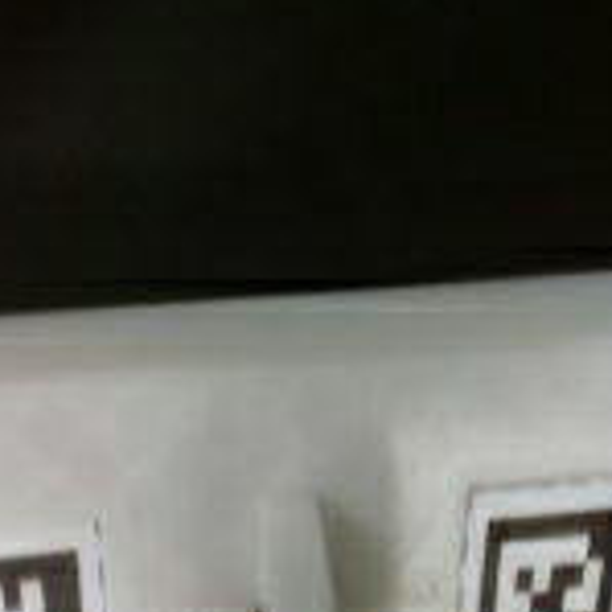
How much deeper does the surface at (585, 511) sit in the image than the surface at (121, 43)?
~1.3 inches
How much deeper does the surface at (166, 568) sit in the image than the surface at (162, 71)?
~0.9 inches
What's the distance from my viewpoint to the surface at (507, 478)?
~4.4 inches
